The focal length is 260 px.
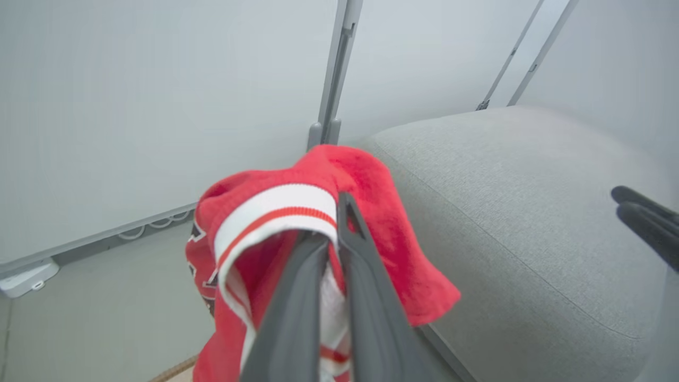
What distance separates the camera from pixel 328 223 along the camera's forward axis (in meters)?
0.084

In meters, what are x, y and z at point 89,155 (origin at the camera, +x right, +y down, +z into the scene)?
(-0.441, -0.049, 0.444)

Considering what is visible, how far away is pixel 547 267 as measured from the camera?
33.9cm

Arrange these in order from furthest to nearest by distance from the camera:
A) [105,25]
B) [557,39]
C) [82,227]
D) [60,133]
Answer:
[557,39] → [82,227] → [60,133] → [105,25]

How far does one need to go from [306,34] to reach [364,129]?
0.410m

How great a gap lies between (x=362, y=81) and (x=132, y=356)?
0.829 metres

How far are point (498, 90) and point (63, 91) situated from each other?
5.500ft

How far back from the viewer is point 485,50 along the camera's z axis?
1072mm

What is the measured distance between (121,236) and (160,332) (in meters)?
0.272

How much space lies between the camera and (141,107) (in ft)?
1.489

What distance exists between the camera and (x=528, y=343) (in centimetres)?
33.6

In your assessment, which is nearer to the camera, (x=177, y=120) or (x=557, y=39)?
(x=177, y=120)

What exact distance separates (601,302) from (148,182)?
0.789m

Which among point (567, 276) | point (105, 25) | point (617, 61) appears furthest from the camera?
point (617, 61)

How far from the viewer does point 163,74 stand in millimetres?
445

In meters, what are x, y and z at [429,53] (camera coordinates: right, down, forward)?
(0.311, -0.440, 0.872)

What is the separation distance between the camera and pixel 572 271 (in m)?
0.332

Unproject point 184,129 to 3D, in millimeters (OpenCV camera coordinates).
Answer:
(-315, -110, 528)

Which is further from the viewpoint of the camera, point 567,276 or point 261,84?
point 261,84

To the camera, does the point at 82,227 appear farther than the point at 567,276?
Yes

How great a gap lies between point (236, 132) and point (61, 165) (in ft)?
1.029

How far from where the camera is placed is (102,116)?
0.423m

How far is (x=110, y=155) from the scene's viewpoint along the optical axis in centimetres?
46.6
